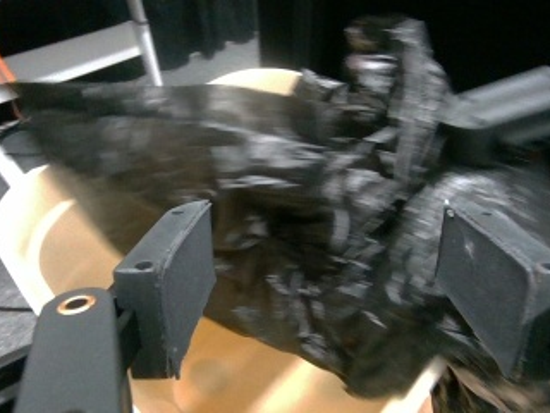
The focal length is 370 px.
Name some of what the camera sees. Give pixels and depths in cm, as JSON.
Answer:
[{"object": "bin", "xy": [19, 224], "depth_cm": 14.9}, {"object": "bag", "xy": [286, 172], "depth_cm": 14.4}]

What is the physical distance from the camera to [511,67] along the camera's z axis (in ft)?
3.373

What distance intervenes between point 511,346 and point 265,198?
0.096 metres

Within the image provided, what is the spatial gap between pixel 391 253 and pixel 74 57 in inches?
71.55

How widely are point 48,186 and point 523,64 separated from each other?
1209 millimetres

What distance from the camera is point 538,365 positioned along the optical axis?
70 millimetres

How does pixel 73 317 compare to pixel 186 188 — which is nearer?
pixel 73 317

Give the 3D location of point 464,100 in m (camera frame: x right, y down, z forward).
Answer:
(0.072, -0.040, 0.138)

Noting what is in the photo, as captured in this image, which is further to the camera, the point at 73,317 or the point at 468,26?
the point at 468,26

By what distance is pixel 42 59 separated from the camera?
4.947ft

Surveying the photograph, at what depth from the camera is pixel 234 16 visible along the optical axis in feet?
7.503

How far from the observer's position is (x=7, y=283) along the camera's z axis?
118.9 cm

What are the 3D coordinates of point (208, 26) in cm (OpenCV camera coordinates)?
(-38.2, -104.4, 217.8)

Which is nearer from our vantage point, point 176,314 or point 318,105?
point 176,314

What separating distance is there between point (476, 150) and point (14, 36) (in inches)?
75.30

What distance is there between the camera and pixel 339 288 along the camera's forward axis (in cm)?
14.3

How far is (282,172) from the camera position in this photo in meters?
0.144

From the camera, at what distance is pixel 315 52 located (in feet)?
4.726
